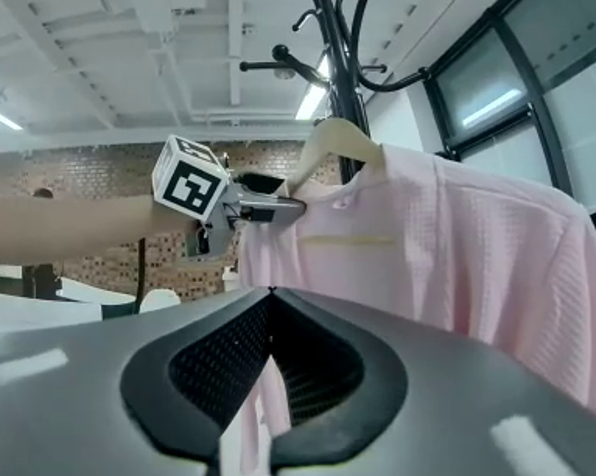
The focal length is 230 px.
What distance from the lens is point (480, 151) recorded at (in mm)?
1638

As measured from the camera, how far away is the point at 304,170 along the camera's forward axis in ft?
1.004

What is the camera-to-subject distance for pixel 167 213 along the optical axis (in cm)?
27.1

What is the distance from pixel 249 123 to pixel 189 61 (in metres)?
1.263

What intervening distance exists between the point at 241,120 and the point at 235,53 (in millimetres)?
1203

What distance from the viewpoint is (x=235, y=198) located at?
287mm

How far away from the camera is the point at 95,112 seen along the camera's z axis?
1.951m

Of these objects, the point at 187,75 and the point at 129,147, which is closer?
the point at 187,75

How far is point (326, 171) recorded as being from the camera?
310.6 centimetres

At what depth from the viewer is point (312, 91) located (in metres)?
1.877

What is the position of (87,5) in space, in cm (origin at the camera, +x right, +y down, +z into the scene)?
(-160.1, -165.4, 79.5)

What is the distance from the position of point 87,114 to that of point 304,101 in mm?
2898

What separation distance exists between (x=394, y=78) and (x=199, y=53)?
6.560ft

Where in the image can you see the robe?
(480,257)

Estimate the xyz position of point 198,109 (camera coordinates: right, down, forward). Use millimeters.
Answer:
(-1148, -1440, 2274)

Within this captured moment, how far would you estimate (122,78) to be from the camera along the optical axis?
1.738 m

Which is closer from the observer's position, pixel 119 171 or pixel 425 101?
pixel 425 101

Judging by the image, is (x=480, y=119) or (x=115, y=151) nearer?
(x=480, y=119)
